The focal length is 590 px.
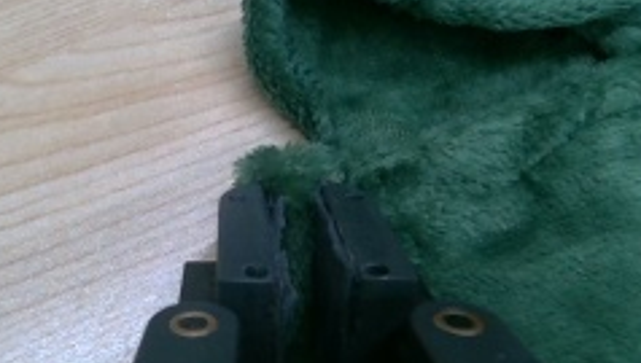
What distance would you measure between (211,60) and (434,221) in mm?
65

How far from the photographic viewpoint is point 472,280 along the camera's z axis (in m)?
0.090

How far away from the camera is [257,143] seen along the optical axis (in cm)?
12.5

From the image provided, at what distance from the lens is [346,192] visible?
90 mm

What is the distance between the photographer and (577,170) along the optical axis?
0.098 meters

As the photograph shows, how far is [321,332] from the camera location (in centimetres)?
8.2

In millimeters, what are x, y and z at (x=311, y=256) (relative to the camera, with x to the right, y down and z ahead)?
(-2, 12, 90)

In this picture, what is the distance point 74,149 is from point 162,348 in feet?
0.216

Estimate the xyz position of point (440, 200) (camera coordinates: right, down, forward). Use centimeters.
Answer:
(1.8, 0.3, 9.4)

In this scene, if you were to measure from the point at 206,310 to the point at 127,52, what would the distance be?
0.255 ft

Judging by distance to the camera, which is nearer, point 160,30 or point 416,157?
point 416,157

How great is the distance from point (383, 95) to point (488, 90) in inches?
0.77

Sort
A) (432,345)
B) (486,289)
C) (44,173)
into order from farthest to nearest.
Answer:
(44,173)
(486,289)
(432,345)

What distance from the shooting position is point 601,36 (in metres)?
0.118

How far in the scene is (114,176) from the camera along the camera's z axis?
0.113m

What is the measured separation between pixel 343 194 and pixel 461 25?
50mm

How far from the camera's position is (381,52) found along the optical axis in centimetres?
11.5

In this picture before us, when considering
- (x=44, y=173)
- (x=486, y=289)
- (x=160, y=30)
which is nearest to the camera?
(x=486, y=289)

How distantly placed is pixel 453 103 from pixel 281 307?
5.4 cm

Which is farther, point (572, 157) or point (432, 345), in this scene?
point (572, 157)

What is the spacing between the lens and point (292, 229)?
92mm

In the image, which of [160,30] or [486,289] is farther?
[160,30]

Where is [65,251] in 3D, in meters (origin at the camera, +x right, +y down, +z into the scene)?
(-0.048, 0.013, 0.105)
